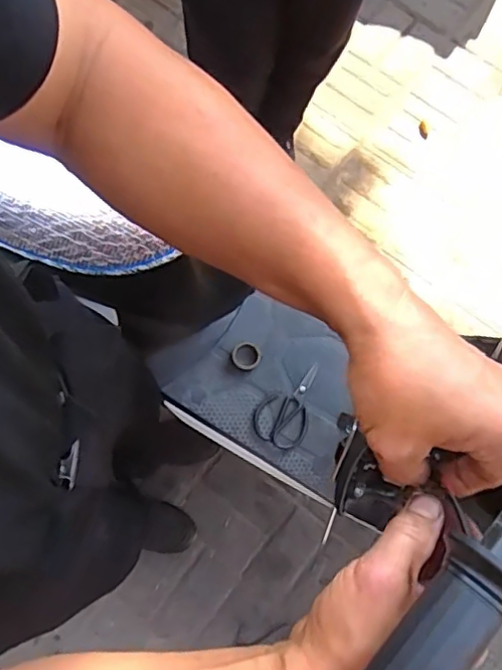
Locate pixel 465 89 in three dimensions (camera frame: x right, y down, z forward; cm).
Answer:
(54.5, -62.4, 154.0)

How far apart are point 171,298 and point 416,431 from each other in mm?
473

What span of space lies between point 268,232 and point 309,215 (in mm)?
22

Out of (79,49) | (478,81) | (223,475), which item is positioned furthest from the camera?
(478,81)

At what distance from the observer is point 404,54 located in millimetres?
1557

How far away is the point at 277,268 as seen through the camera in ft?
1.01

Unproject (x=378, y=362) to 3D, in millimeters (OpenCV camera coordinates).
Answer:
(63, 14, 292)

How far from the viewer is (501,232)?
1440mm

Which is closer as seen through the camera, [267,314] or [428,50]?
[267,314]

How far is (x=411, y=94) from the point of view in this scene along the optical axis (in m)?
1.53

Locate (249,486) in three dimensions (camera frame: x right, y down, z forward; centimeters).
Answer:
(-0.2, 32.5, 126.5)

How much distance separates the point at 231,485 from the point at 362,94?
3.368 feet

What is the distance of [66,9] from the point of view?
0.28 m

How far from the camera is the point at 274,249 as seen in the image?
30.4cm

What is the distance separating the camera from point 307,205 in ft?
0.98

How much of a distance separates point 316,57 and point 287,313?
0.46 metres

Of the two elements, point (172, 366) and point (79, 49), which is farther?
point (172, 366)

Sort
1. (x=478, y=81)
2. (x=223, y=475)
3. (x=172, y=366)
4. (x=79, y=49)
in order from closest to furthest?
(x=79, y=49)
(x=172, y=366)
(x=223, y=475)
(x=478, y=81)

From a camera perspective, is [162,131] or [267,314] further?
[267,314]

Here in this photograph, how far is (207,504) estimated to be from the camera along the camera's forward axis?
49.54 inches

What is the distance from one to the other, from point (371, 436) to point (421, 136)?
135.8 centimetres

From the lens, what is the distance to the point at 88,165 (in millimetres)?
334

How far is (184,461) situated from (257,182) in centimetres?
101.6
